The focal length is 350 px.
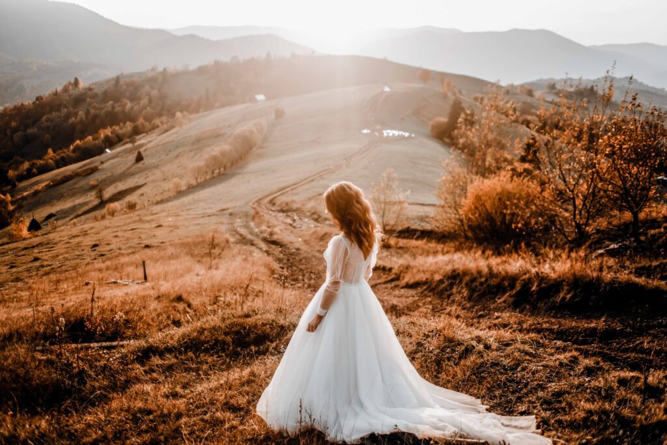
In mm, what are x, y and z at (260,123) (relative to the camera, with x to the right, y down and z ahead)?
(-15192, -20526, 73500)

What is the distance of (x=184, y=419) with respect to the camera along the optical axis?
472 centimetres

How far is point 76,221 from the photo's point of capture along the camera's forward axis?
132ft

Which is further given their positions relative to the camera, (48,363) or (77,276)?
(77,276)

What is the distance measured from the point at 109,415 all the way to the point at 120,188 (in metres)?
57.8

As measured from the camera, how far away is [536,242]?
14.6m

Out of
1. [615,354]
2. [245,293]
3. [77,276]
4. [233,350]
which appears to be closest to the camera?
[615,354]

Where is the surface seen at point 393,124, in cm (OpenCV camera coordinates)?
(1285, -2121, 7644)

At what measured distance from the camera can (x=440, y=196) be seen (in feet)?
72.0

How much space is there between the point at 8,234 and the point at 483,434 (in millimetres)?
31152

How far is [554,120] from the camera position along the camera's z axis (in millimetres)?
12180

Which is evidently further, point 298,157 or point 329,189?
point 298,157

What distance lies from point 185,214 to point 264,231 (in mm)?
10442

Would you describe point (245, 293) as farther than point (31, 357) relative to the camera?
Yes

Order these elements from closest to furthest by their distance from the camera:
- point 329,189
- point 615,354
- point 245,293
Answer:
1. point 329,189
2. point 615,354
3. point 245,293

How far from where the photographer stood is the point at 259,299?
931 cm

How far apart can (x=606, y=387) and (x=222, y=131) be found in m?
75.9

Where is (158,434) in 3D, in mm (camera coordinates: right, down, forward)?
(-2233, 2703, 4527)

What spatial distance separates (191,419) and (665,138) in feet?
40.5

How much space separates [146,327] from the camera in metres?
7.94

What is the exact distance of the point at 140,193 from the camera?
49.0m

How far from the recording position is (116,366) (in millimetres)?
5961

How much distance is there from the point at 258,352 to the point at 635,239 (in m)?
10.3
